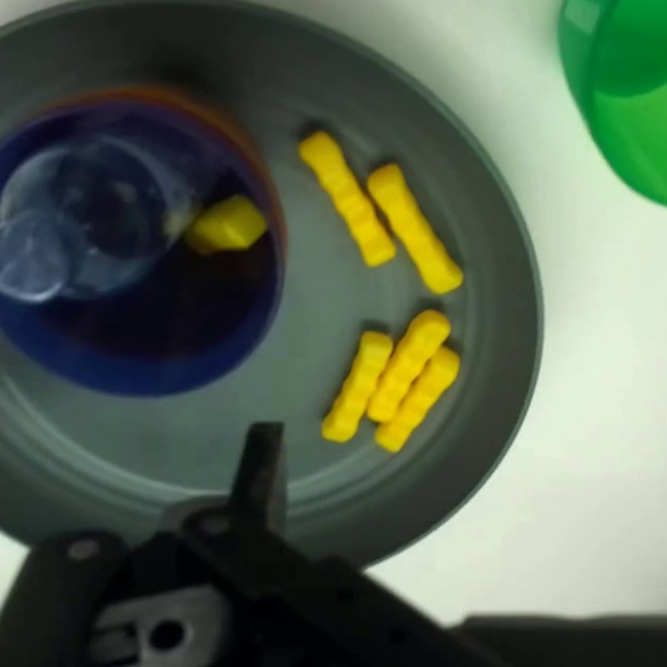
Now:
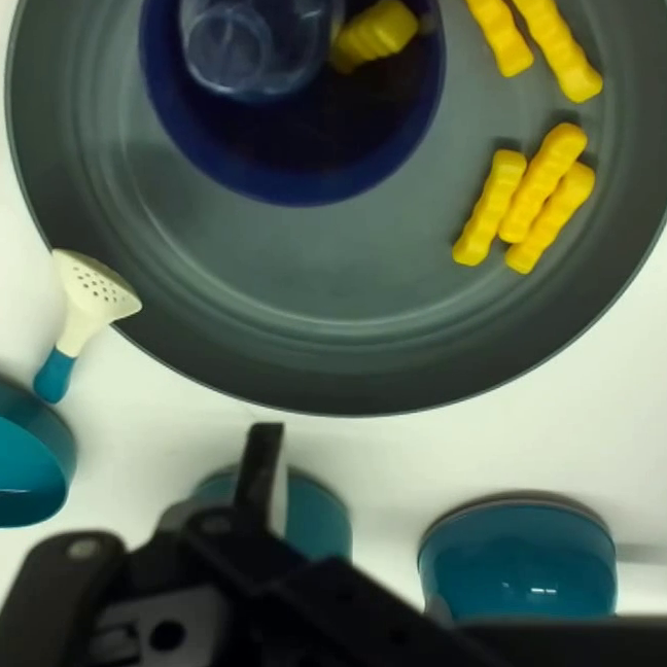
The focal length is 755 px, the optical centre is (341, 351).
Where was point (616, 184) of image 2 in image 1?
[480, 370]
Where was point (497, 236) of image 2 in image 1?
[366, 414]
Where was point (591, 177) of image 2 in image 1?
[456, 361]
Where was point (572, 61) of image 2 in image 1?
[433, 255]
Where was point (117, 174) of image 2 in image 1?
out of view
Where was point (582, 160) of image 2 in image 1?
[447, 344]
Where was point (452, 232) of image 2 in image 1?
[322, 407]
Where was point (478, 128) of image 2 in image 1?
[346, 309]
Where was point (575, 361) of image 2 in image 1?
[450, 538]
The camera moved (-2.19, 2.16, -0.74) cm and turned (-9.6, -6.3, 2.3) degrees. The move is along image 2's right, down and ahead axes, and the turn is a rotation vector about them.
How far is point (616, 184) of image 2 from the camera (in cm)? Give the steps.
Match in image 1: (480, 370)
Lens distortion: small
With the camera's turn undone = (480, 370) rotated by (9.6, 6.3, -2.3) degrees = (568, 234)
Disparity in y = 234 - 184 = 50 px
Pixels from centre = 234 - 351 = -117 px
Depth = (focal length * move down - pixels from centre * move ahead) / disparity = (755 * 2.16 - (-117) * (-0.74)) / 50 = (1630.8 - 86.58) / 50 = 1544.22 / 50 = 30.9 cm
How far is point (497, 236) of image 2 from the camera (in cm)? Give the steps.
Match in image 1: (366, 414)
Lens distortion: small
With the camera's turn undone = (366, 414) rotated by (9.6, 6.3, -2.3) degrees = (450, 284)
Disparity in y = 284 - 236 = 48 px
Pixels from centre = 284 - 351 = -67 px
Depth = (focal length * move down - pixels from centre * move ahead) / disparity = (755 * 2.16 - (-67) * (-0.74)) / 48 = (1630.8 - 49.58) / 48 = 1581.22 / 48 = 32.9 cm
